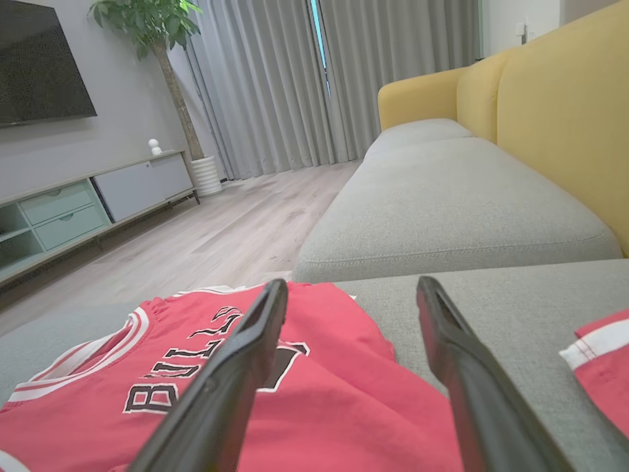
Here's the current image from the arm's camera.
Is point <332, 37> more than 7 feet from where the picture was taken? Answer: yep
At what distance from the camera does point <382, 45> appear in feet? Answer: 10.4
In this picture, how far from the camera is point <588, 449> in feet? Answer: 0.5
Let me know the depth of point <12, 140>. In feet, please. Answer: 6.8
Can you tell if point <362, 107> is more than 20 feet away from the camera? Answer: nope
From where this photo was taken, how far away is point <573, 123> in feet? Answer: 2.1
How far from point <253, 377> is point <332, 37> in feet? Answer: 12.3
